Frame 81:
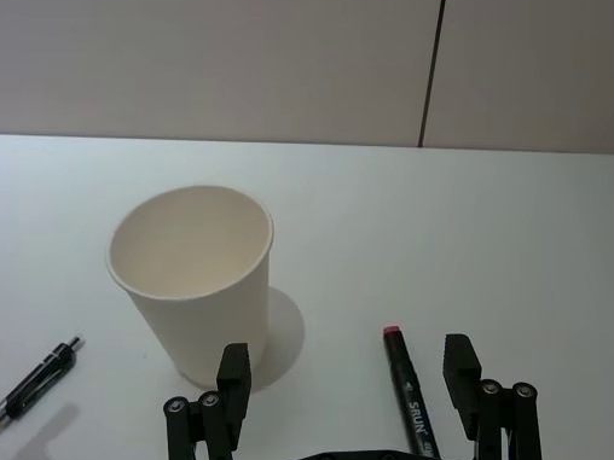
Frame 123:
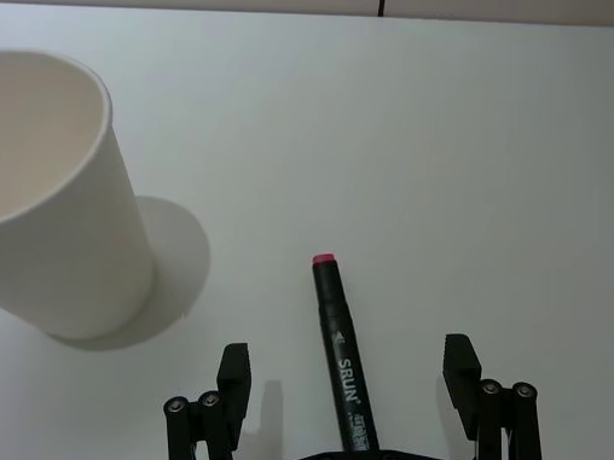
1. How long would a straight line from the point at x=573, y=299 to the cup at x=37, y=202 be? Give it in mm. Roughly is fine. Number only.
257
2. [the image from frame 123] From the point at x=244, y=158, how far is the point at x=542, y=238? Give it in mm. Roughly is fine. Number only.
192
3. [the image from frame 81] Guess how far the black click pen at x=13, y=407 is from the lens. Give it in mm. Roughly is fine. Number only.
315
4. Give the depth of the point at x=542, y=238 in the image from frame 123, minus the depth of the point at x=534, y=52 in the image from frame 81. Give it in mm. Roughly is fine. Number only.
-146
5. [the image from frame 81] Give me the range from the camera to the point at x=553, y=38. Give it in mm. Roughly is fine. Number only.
412
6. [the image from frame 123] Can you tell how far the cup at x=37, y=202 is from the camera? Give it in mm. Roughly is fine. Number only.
151
